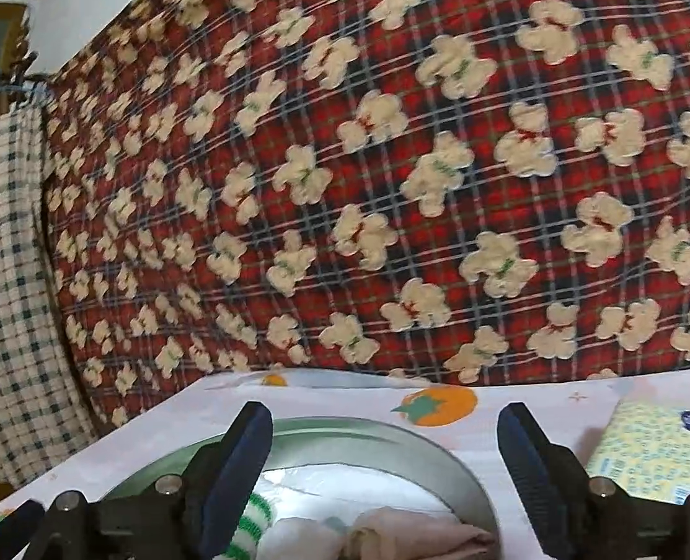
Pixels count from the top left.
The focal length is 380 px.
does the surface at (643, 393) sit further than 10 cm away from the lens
yes
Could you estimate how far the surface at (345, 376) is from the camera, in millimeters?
490 mm
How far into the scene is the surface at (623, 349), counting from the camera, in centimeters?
33.7 cm
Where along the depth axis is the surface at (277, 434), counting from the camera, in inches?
11.9 in
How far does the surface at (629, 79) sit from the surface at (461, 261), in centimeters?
27.0 cm
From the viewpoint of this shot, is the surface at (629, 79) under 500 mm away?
yes
